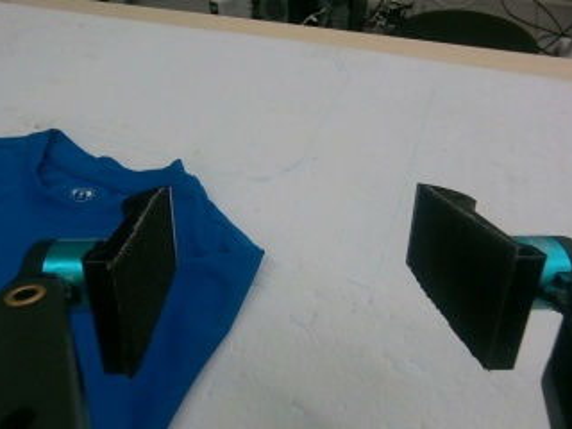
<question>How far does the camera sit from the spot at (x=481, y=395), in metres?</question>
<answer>Somewhere near 0.173 metres.</answer>
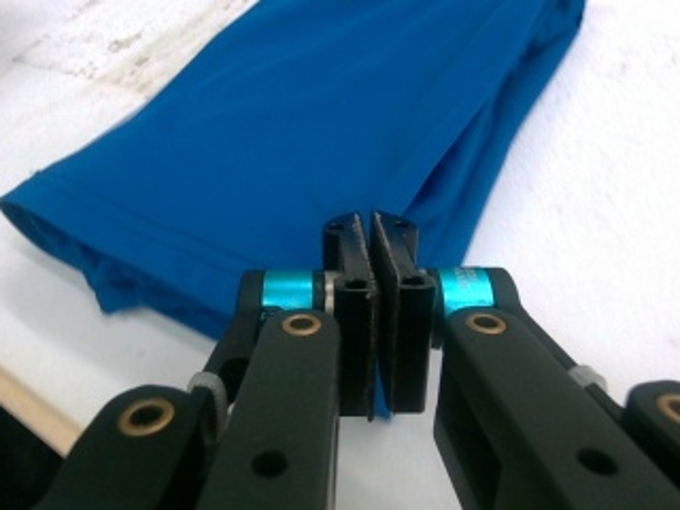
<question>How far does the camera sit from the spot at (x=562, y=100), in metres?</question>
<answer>Somewhere near 0.196 metres.</answer>
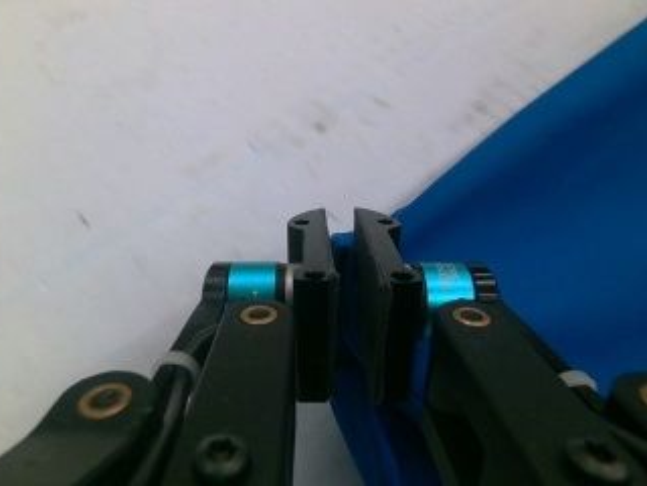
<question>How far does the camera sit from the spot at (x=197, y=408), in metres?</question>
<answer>Somewhere near 0.053 metres.</answer>
